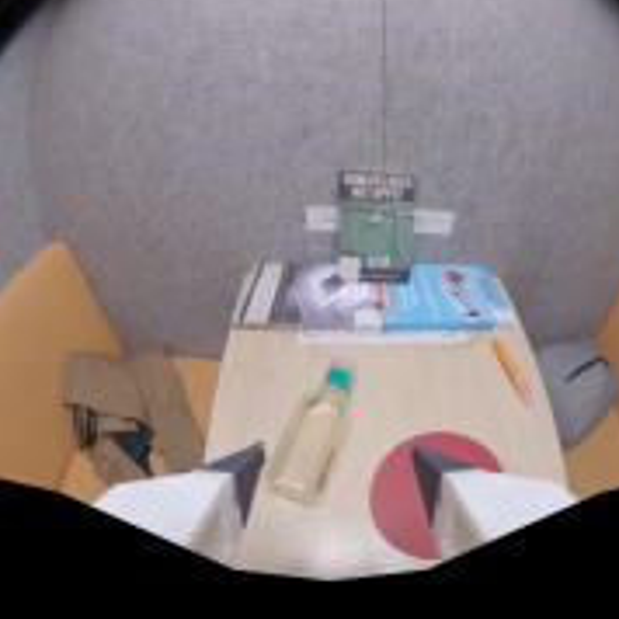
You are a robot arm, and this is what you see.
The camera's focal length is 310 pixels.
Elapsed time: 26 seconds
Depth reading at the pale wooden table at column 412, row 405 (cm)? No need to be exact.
39

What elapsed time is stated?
26 seconds

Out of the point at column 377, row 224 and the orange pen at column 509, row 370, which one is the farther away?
point at column 377, row 224

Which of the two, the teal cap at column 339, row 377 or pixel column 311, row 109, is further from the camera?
pixel column 311, row 109

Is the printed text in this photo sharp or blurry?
It is blurry.

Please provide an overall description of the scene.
A light wooden table stands against a grey felt-like wall, with orange seating on either side. On the table are a bottle of pale yellow liquid, an orange marker-like object, a round red mat and some books, and a green-covered book stands upright at the far end. Two gripper fingers reach in from the bottom of the view, and fabric items rest on the seats.

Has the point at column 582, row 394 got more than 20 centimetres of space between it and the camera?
yes

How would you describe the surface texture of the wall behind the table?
The wall has a mottled, felt-like grey texture.

